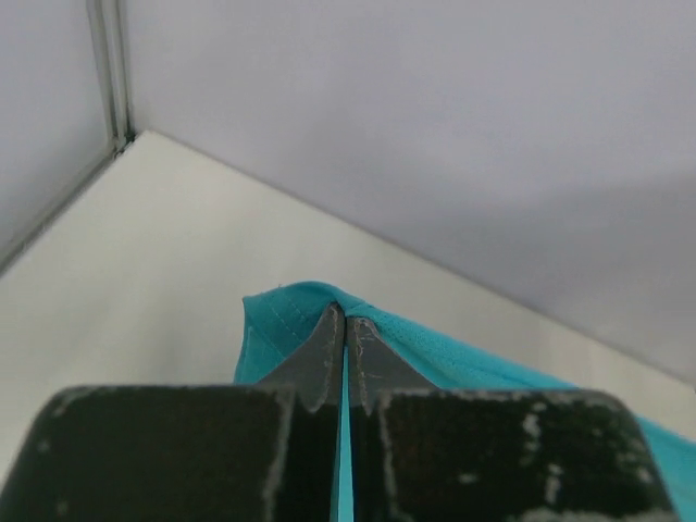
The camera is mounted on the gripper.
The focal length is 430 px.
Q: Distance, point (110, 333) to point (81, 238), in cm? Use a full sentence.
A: The distance from point (110, 333) to point (81, 238) is 14.0cm.
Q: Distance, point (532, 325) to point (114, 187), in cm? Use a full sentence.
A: The distance from point (532, 325) to point (114, 187) is 70.8cm.
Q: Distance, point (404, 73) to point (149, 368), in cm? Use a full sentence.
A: The distance from point (404, 73) to point (149, 368) is 45.5cm.
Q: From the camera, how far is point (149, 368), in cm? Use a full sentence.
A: Point (149, 368) lies at roughly 49.2cm from the camera.
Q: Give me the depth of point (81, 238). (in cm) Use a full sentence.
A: Measured from the camera, point (81, 238) is 54.2cm away.
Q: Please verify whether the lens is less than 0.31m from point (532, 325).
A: no
